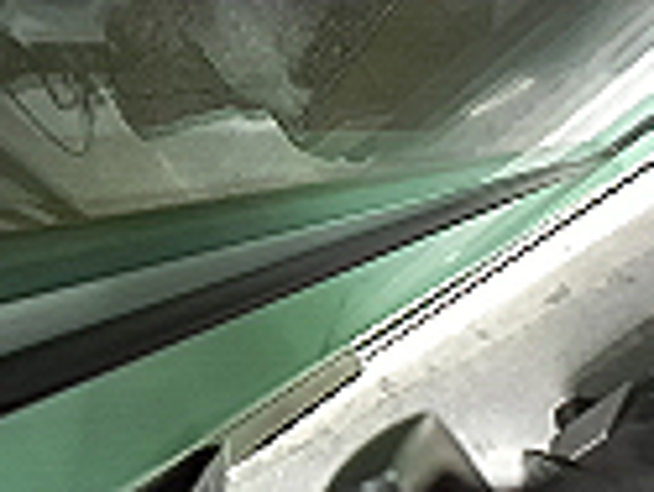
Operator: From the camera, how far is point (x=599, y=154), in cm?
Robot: 65.7
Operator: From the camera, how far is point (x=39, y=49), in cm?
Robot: 11.3
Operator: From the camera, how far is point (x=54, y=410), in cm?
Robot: 13.1
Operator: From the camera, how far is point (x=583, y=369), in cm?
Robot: 104.2
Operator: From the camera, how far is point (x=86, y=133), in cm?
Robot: 13.6
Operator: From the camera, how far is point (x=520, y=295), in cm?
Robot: 109.7
